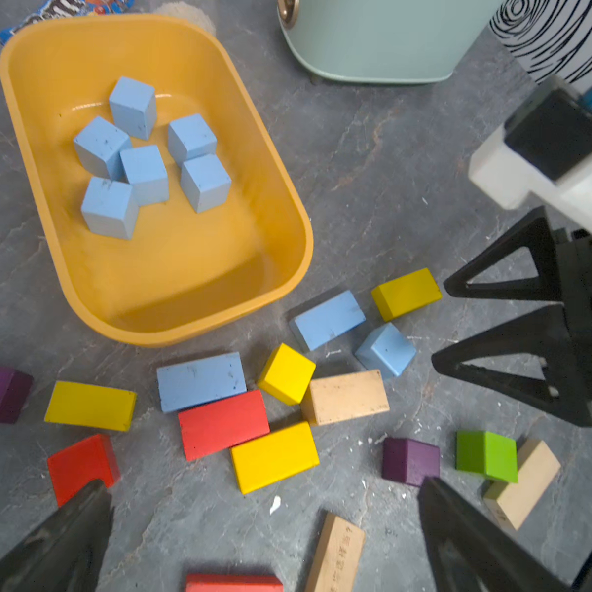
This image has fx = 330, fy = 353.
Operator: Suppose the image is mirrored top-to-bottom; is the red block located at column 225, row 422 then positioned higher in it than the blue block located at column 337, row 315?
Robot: yes
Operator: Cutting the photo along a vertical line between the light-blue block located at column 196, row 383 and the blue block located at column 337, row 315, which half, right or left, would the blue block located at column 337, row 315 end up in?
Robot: right
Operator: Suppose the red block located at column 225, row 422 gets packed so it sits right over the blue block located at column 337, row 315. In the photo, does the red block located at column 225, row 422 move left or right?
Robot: right
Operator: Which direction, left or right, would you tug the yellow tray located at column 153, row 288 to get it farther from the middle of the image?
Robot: left
